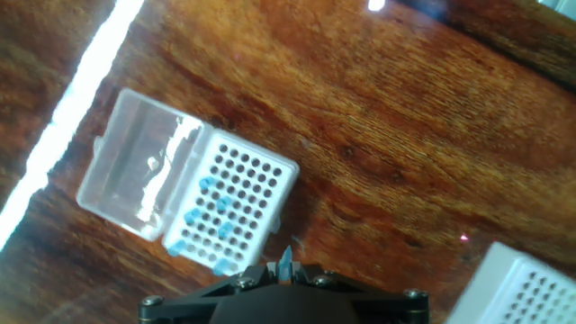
Question: Under 1 m from the camera, the spot at pixel (480,49)? Format: JSON
Answer: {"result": true}

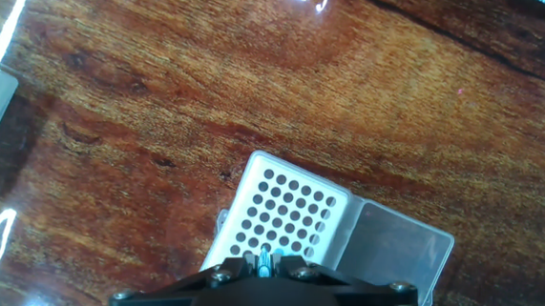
Question: Under 0.2 m from the camera, the spot at pixel (211,80)? Format: JSON
Answer: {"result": false}

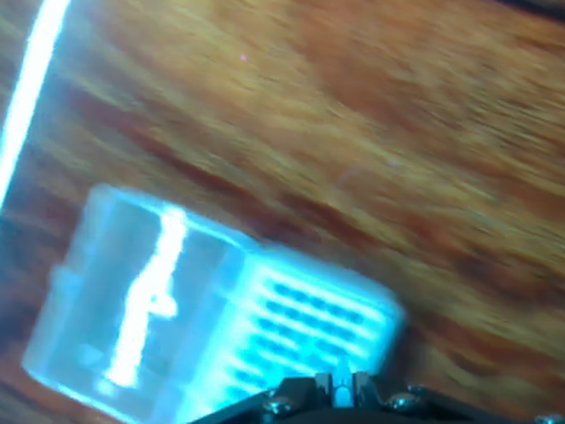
Question: Under 0.7 m from the camera, the spot at pixel (260,365)? Format: JSON
Answer: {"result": true}

